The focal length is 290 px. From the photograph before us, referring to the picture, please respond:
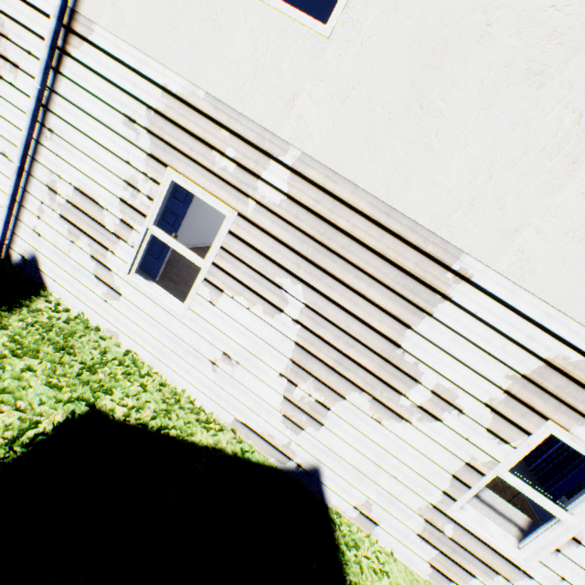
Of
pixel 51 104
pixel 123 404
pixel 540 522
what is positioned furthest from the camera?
pixel 540 522

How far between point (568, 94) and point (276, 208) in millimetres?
2750

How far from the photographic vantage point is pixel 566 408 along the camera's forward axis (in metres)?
2.94

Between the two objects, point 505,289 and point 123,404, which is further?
point 123,404

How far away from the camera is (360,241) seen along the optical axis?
313 cm

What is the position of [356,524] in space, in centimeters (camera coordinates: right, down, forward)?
(84, 301, 380)

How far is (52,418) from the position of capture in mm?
2922

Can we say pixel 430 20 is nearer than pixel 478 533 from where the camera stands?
Yes

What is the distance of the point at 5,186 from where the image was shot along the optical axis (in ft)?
13.8

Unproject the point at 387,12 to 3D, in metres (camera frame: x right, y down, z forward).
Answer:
(0.87, -2.58, 2.69)

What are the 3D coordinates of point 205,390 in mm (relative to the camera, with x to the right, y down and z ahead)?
(-1195, 1345, 4004)

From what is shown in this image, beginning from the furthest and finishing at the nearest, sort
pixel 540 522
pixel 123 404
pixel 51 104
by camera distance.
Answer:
pixel 540 522
pixel 51 104
pixel 123 404

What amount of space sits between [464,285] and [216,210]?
7.77m

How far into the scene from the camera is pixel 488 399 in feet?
10.2

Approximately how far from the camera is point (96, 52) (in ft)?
11.4

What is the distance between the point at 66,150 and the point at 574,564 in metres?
7.79

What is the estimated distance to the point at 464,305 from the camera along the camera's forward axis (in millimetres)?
2996

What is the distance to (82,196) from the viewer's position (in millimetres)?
3906

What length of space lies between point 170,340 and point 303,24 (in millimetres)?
3901

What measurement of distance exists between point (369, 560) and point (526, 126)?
4.86 meters

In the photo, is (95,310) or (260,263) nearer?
(260,263)

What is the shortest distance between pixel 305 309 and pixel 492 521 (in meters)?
3.80

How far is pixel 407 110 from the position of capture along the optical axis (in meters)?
2.80
